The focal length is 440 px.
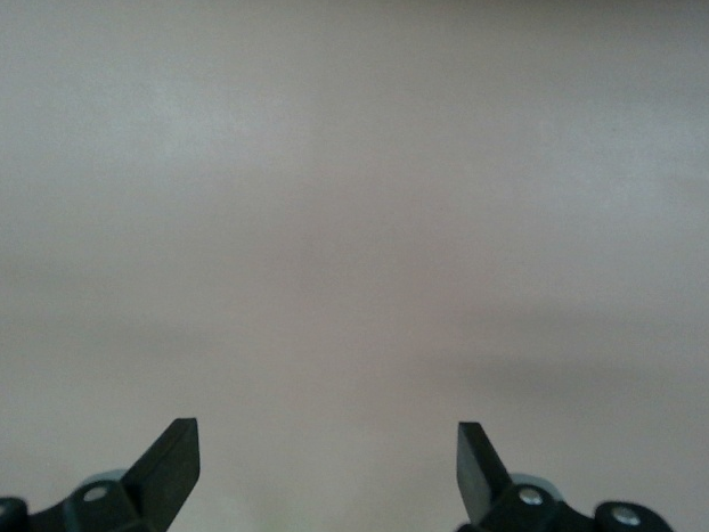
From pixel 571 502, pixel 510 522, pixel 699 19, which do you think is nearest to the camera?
pixel 510 522

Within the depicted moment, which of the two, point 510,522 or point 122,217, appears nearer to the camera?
point 510,522

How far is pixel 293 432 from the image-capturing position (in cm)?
63.1

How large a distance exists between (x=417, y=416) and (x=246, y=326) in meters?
0.270

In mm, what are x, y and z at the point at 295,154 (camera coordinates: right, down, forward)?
(-76, -144, 572)

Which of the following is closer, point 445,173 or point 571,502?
point 445,173

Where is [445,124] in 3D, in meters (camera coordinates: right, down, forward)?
(0.114, -0.178, 0.556)

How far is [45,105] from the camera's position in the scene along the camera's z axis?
22.74 inches

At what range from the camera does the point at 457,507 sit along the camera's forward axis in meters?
0.635

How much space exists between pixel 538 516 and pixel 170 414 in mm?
641

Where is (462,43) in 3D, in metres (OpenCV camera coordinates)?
(0.132, -0.273, 0.540)

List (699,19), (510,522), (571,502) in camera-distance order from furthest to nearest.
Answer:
(571,502) > (699,19) > (510,522)

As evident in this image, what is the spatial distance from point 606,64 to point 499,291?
30.8cm

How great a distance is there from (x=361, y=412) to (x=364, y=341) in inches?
4.18

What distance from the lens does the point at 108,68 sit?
56.6cm

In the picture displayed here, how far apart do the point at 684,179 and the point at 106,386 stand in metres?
0.831

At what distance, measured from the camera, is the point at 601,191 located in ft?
1.831

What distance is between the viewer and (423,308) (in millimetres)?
593

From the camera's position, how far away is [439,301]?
1.938 ft

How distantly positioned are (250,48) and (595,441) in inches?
27.68

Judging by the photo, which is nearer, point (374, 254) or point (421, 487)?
point (374, 254)

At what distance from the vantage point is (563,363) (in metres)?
0.594

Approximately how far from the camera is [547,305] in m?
0.584
